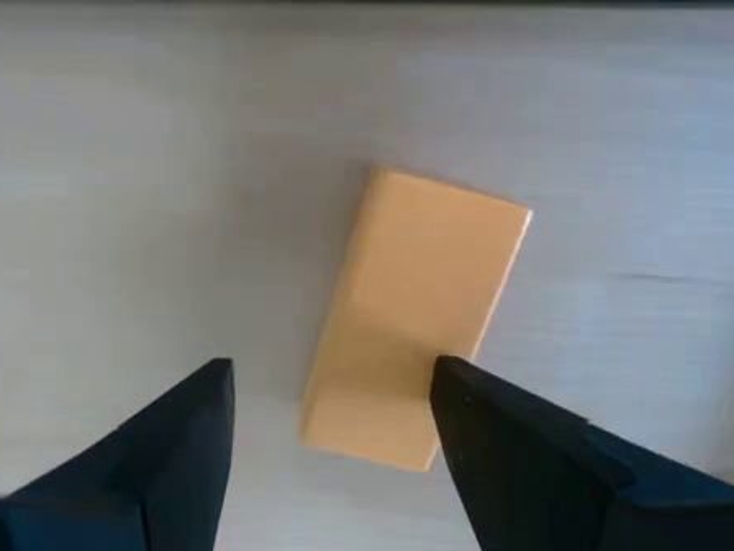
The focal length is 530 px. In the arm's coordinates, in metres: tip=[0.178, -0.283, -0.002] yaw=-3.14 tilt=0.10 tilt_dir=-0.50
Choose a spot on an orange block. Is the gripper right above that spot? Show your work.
Orange block: at (415, 341)
Spot straight below the gripper: (342, 382)
Error right in the image ~ 0.013 m
Error up in the image ~ 0.011 m
Image right, in the arm's axes = (cos(yaw), sin(yaw)) = (cos(-3.14), sin(-3.14)) = (-1.000, -0.002)
Image up, in the arm's axes = (-sin(yaw), cos(yaw)) = (0.002, -1.000)
Move = error right * image right + error up * image up = 0.013 * (-1.000, -0.002) + 0.011 * (0.002, -1.000) = (-0.013, -0.011) m
Goal = tip + move = (0.178, -0.283) + (-0.013, -0.011) = (0.165, -0.294) m
Length of the move = sqrt((-0.013)**2 + (-0.011)**2) = 0.017 m
Lined up (within 0.02 m)? 0.017 < 0.02, so yes
